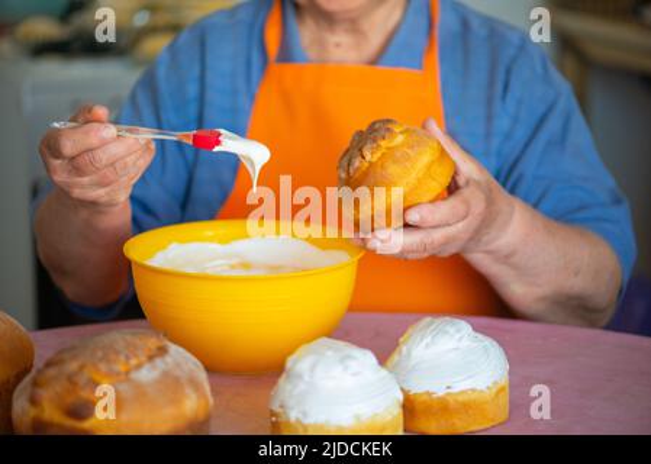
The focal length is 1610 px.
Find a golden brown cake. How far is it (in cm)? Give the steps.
Position in the image: (121, 377)
Edge pixels: (13, 398), (208, 382)
Size in the image = √((208 - 13)² + (398 - 382)²) = 196 px
Physical size ≈ 16.7 cm
Distance = focal length · physical size / size in the image = 1610 · 16.7 / 196 = 137.2 cm
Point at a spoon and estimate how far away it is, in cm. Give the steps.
Position in the image: (197, 139)
Edge pixels: (52, 122), (270, 154)
Size in the image = √((270 - 52)² + (154 - 122)²) = 220 px
Physical size ≈ 23.3 cm
Distance = focal length · physical size / size in the image = 1610 · 23.3 / 220 = 170.5 cm
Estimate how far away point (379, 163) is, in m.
1.65
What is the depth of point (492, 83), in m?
2.11
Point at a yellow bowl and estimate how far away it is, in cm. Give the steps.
Position in the image: (238, 299)
Edge pixels: (137, 287), (342, 313)
Size in the image = √((342 - 137)² + (313 - 287)²) = 207 px
Physical size ≈ 20.4 cm
Distance = focal length · physical size / size in the image = 1610 · 20.4 / 207 = 158.7 cm
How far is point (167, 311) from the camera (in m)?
1.60
